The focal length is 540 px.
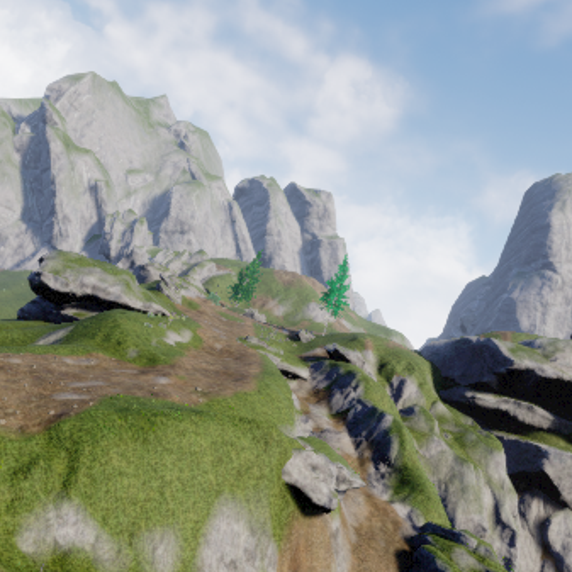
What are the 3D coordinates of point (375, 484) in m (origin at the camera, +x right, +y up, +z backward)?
(6.05, -13.77, -36.47)

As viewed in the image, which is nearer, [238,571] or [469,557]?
[238,571]

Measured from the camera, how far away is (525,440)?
5776 cm

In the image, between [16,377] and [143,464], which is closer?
[143,464]

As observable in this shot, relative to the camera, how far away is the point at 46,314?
51537 mm

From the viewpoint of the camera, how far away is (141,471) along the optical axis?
22598 millimetres

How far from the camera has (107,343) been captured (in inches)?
1520

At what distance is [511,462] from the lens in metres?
58.2

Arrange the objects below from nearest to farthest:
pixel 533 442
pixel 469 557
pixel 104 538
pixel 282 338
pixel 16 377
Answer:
1. pixel 104 538
2. pixel 16 377
3. pixel 469 557
4. pixel 533 442
5. pixel 282 338

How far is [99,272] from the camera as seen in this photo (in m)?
51.9

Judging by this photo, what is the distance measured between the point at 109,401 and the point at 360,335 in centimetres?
4549

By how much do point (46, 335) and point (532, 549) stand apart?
49.7 m

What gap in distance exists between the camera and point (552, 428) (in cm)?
6112

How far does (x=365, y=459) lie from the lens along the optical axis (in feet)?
129

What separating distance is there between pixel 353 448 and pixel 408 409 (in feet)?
52.6

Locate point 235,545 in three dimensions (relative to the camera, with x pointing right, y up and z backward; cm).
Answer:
(-233, -1189, -2360)

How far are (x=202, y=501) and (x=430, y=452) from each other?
32440mm

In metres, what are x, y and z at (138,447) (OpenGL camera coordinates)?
(-6.58, -7.29, -23.21)

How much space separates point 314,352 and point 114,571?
44.2m

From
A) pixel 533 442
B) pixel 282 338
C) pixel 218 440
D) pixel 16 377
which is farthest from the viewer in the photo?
pixel 282 338

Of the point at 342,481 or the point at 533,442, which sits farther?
the point at 533,442

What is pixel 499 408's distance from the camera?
60.3m

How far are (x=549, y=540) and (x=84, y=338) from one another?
4813 centimetres
